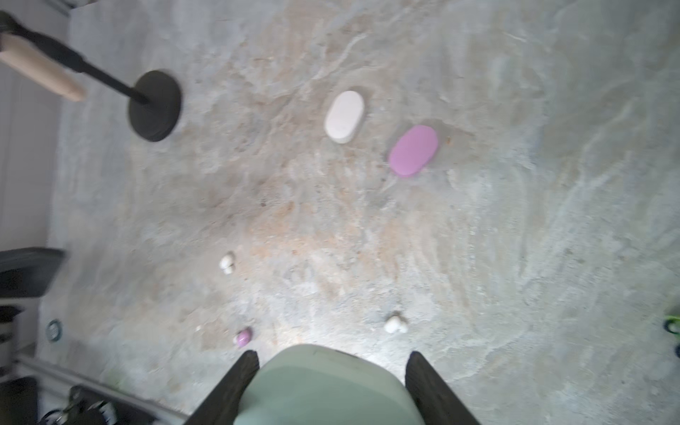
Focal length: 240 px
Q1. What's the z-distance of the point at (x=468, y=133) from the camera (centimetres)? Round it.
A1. About 29 centimetres.

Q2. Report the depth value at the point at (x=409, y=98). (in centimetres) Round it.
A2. About 31 centimetres.

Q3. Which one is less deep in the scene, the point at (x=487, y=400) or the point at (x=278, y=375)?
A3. The point at (x=278, y=375).

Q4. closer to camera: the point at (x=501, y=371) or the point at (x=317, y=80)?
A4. The point at (x=501, y=371).

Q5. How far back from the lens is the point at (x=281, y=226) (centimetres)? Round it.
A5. About 35 centimetres.

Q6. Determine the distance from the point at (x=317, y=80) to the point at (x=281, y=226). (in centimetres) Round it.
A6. About 20 centimetres.

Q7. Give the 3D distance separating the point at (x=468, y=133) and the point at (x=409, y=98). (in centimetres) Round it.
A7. About 8 centimetres.

